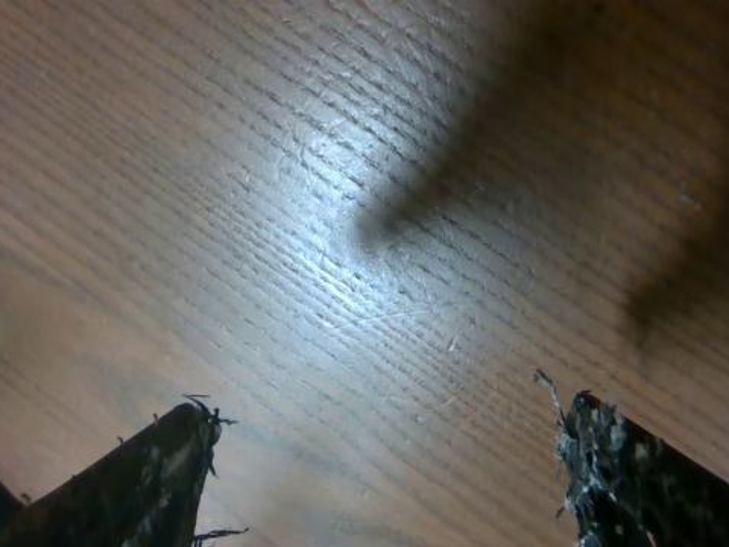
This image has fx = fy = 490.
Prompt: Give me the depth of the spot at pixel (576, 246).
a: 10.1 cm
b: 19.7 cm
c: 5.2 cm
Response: a

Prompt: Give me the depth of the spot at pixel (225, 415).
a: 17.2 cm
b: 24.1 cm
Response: a

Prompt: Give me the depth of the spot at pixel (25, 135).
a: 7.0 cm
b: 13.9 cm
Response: b

